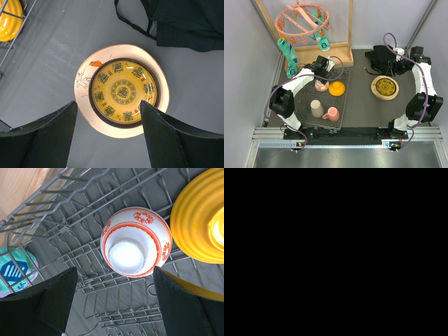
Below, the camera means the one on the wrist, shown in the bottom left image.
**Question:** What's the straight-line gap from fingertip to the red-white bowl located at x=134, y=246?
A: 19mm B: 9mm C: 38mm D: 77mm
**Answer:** C

